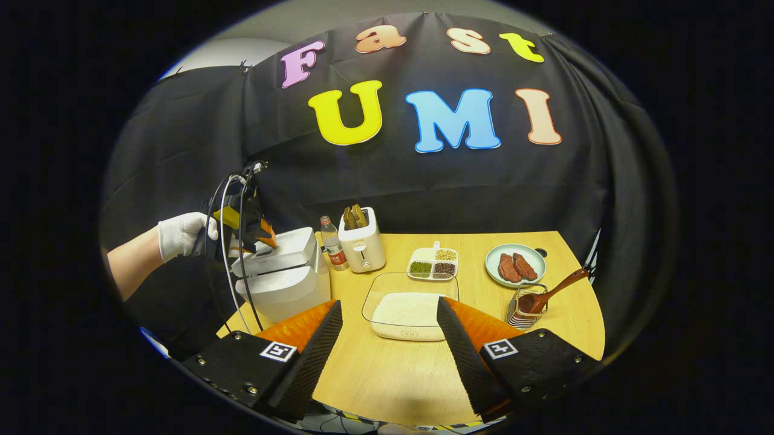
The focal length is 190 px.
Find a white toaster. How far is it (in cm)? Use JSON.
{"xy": [361, 239], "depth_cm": 53.9}
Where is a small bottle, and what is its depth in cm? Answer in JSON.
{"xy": [329, 234], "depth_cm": 58.0}
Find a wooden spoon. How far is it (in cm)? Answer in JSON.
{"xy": [530, 301], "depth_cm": 29.0}
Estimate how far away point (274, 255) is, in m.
0.423
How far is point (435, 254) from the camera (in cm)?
62.9
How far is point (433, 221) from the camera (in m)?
0.834
